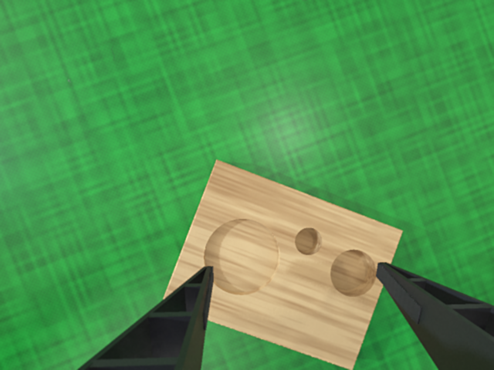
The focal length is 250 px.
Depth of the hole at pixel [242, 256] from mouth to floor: 0.4cm
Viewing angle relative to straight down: 3°
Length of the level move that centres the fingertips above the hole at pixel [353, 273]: 3.5cm
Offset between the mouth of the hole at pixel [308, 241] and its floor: 0.9cm
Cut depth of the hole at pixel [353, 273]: 0.8cm
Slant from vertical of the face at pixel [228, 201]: 90°
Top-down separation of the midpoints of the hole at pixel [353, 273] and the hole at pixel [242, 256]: 5.7cm
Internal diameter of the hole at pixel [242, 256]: 3.8cm
